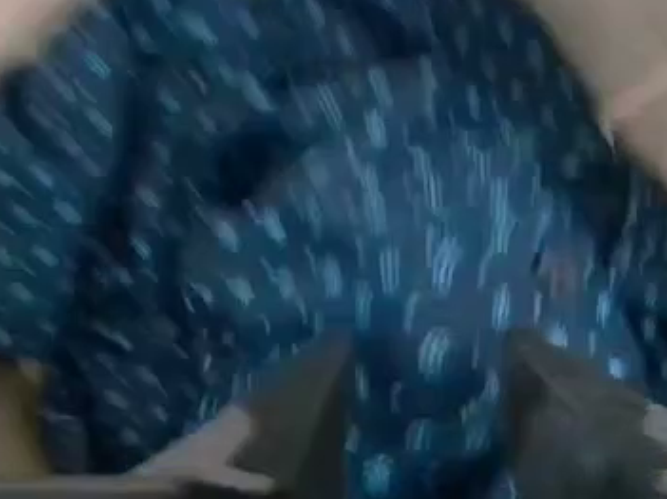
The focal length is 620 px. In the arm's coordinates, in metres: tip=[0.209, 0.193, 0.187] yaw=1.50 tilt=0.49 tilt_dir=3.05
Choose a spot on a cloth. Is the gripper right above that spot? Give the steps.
Cloth: at (419, 350)
Where the gripper would land: (405, 347)
Error right in the image ≈ 0.004 m
Error up in the image ≈ -0.001 m
Image right, in the arm's axes = (cos(yaw), sin(yaw)) = (cos(1.50), sin(1.50)) = (0.071, 0.997)
Image up, in the arm's axes = (-sin(yaw), cos(yaw)) = (-0.997, 0.071)
Move = error right × image right + error up × image up = 0.004 × (0.071, 0.997) + (-0.001) × (-0.997, 0.071) = (0.001, 0.004) m
New position = tip + move = (0.209, 0.193) + (0.001, 0.004) = (0.210, 0.197) m
Length of the move = √(0.001² + 0.004²) = 0.004 m
Lined up (within 0.02 m)? 0.004 < 0.02, so yes
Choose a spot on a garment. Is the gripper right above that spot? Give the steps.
Garment: at (428, 416)
Where the gripper would land: (405, 347)
Error right in the image ≈ 0.008 m
Error up in the image ≈ -0.023 m
Image right, in the arm's axes = (cos(yaw), sin(yaw)) = (cos(1.50), sin(1.50)) = (0.071, 0.997)
Image up, in the arm's axes = (-sin(yaw), cos(yaw)) = (-0.997, 0.071)
Move = error right × image right + error up × image up = 0.008 × (0.071, 0.997) + (-0.023) × (-0.997, 0.071) = (0.023, 0.006) m
New position = tip + move = (0.209, 0.193) + (0.023, 0.006) = (0.232, 0.199) m
Length of the move = √(0.023² + 0.006²) = 0.024 m
Lined up (within 0.02 m)? 0.024 ≥ 0.02, so no
